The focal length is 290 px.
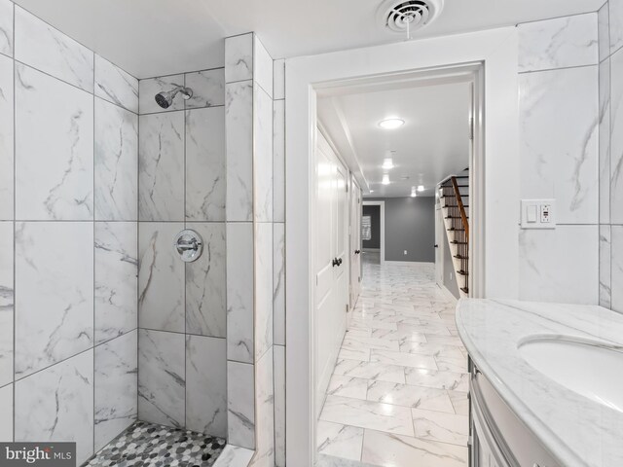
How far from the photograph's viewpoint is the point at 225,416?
1.54 meters

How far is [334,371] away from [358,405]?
0.50m

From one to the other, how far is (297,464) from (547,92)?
1.99 m

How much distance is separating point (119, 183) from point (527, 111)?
6.38ft

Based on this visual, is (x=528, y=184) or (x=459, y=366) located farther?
(x=459, y=366)

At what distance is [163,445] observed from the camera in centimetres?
148

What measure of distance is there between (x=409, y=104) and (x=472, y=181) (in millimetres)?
1063

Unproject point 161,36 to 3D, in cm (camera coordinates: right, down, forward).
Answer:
(-66, -87, 126)

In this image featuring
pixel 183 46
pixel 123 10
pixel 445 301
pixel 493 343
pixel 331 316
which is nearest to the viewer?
pixel 493 343

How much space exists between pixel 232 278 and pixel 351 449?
1.25m

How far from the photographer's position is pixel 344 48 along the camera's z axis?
1323mm

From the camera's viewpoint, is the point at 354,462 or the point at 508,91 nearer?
the point at 508,91

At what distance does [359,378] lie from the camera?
241cm

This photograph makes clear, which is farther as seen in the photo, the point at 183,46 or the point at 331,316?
the point at 331,316

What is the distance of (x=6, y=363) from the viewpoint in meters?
1.06

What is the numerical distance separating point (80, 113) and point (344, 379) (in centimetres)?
247

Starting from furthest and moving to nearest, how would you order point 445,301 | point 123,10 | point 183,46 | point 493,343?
point 445,301
point 183,46
point 123,10
point 493,343

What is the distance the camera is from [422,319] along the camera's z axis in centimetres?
386

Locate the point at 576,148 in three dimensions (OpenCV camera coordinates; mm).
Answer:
(1038, -333, 1125)

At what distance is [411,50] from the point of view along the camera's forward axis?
1.25 m

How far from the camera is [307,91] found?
4.52ft

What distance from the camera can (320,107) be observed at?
1.89 m

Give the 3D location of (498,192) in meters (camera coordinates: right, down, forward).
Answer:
(0.77, -0.17, 1.18)
